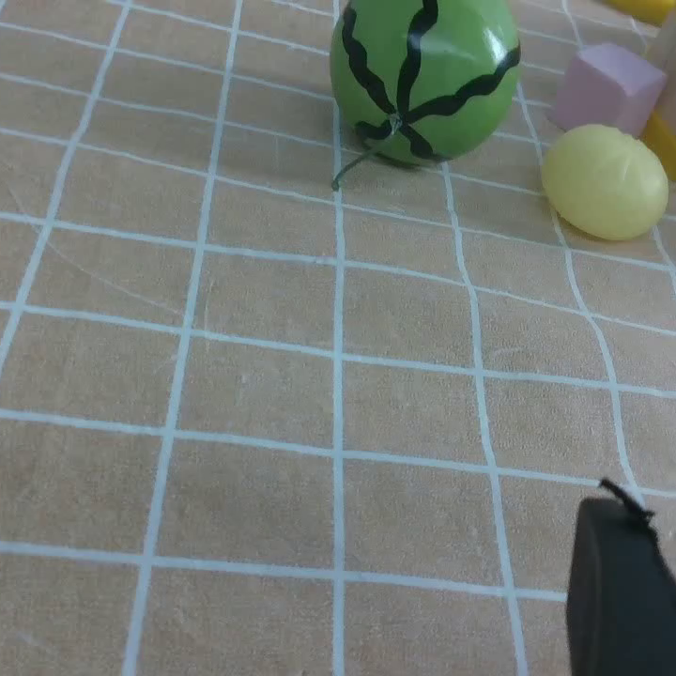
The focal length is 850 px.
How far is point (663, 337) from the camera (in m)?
0.32
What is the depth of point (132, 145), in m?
0.31
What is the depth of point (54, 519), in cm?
21.0
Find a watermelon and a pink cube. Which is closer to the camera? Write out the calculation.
Watermelon: pixel (424, 53), depth: about 30.6 cm
Pink cube: pixel (612, 83), depth: about 38.6 cm
Comparison: 30.6 < 38.6
Closer to the camera: watermelon
